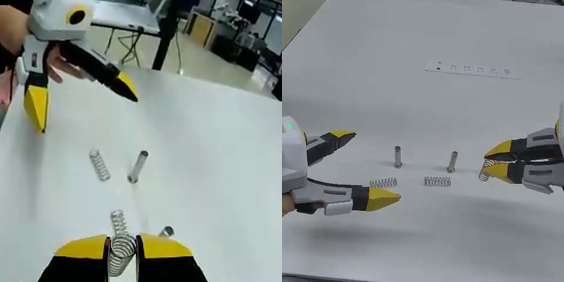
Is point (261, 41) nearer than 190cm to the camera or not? No
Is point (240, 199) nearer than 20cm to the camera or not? No
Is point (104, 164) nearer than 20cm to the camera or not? No
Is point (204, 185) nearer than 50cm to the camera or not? Yes
